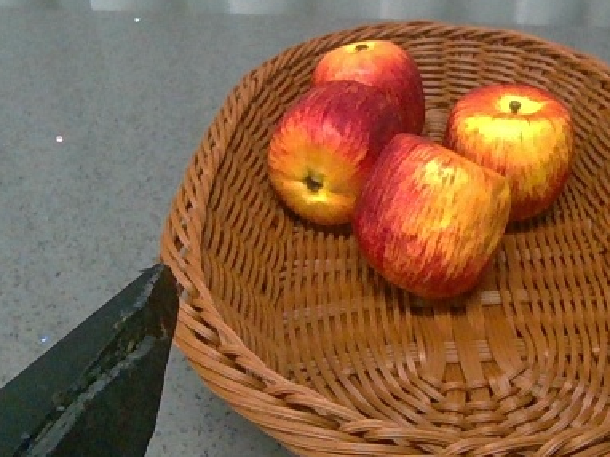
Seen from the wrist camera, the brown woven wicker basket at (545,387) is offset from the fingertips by 6 cm right.
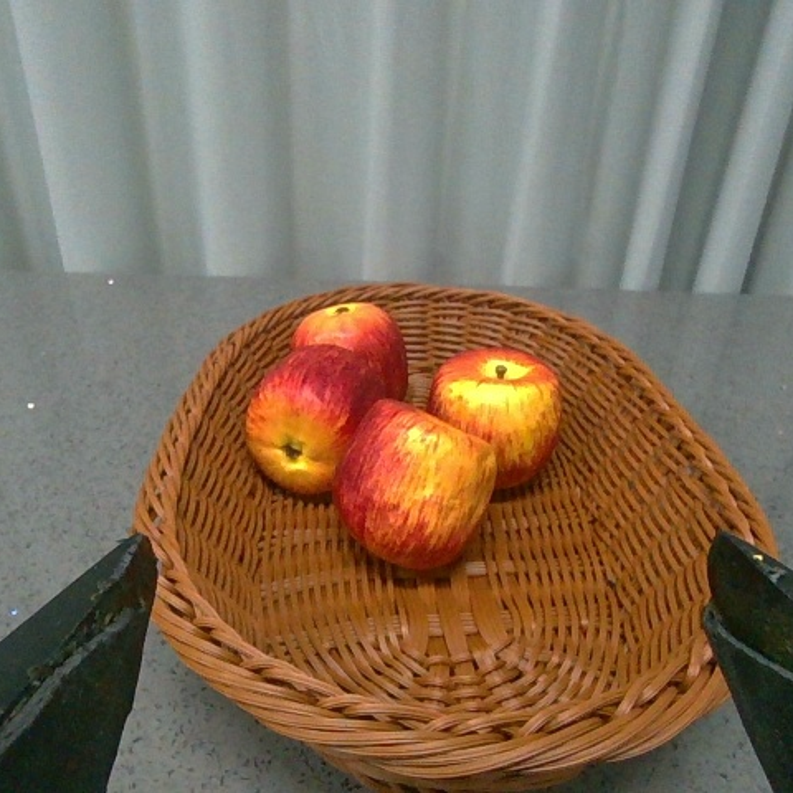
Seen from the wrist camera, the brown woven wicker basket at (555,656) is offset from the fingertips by 7 cm right.
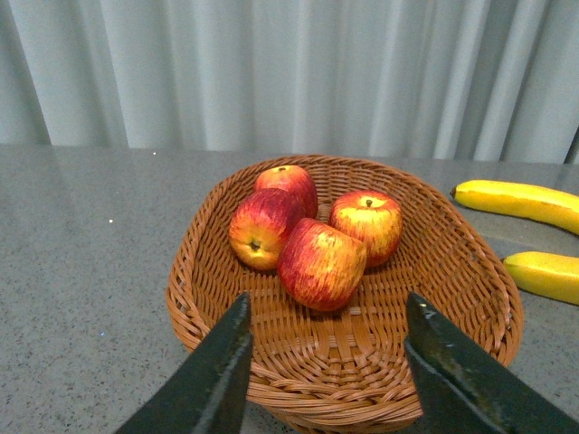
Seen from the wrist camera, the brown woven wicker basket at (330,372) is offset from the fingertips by 2 cm right.
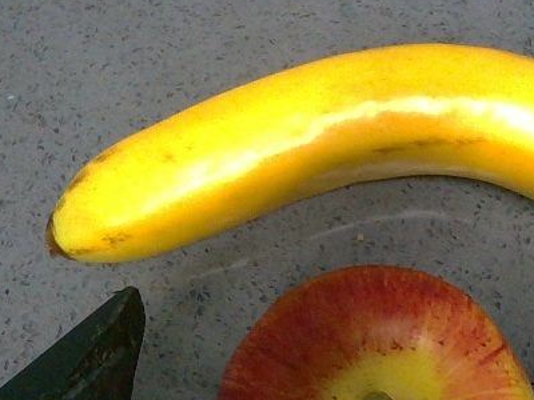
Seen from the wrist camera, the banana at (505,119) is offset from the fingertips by 5 cm right.
